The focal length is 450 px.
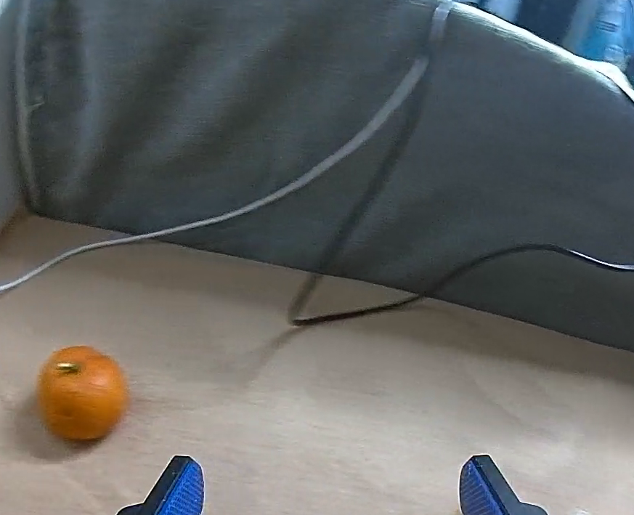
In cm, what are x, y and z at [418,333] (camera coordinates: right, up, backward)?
(6.3, -4.6, -27.1)

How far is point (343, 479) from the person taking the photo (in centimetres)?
17.8

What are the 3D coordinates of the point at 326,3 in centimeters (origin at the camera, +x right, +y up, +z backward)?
(0.4, 13.4, -20.8)

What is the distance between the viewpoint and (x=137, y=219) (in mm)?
281

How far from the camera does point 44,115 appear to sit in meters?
0.228

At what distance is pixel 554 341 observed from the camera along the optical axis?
0.305 meters

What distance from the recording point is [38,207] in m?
0.271

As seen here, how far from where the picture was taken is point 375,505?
0.170 m

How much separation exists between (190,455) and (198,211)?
0.519 ft

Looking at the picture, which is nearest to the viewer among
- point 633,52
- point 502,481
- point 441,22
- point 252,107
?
point 502,481

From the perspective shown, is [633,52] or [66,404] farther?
[633,52]

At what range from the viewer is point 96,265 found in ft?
0.831

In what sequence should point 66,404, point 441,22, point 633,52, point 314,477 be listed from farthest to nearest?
point 633,52, point 441,22, point 314,477, point 66,404

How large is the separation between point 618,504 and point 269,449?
20.8cm

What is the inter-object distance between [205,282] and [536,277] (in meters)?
0.224

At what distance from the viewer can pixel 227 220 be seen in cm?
28.4

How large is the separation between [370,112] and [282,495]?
199mm

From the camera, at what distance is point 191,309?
0.242 meters

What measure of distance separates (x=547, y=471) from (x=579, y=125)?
8.01 inches

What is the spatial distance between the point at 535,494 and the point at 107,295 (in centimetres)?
25.9

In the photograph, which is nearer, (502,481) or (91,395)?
(502,481)

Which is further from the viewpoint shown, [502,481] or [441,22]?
[441,22]

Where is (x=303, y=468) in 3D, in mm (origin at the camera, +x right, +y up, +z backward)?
(-6, -90, -178)
